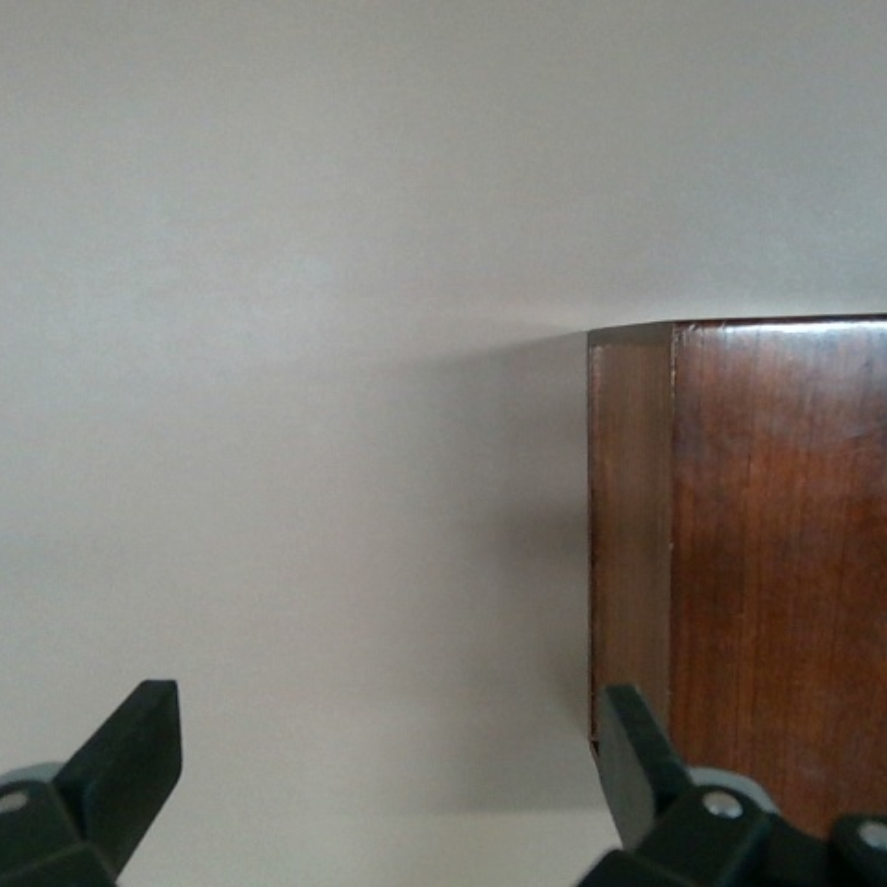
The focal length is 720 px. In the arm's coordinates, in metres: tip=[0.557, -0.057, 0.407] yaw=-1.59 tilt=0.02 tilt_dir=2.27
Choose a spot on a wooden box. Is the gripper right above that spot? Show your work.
Wooden box: pixel (804, 481)
Going straight down, the gripper lands at: (430, 477)
Gap right in the picture ≈ 0.195 m
Gap up in the picture ≈ 0.024 m
Picture right, in the arm's axes = (cos(yaw), sin(yaw)) = (cos(-1.59), sin(-1.59)) = (-0.019, -1.000)
Picture up, in the arm's axes = (-sin(yaw), cos(yaw)) = (1.000, -0.019)
Move = gap right * picture right + gap up * picture up = 0.195 * (-0.019, -1.000) + 0.024 * (1.000, -0.019) = (0.020, -0.195) m
Goal = tip + move = (0.557, -0.057) + (0.020, -0.195) = (0.577, -0.252) m
Distance to move = sqrt(0.020^2 + (-0.195)^2) = 0.196 m
Lined up (within 0.02 m)? 0.196 >= 0.02, so no
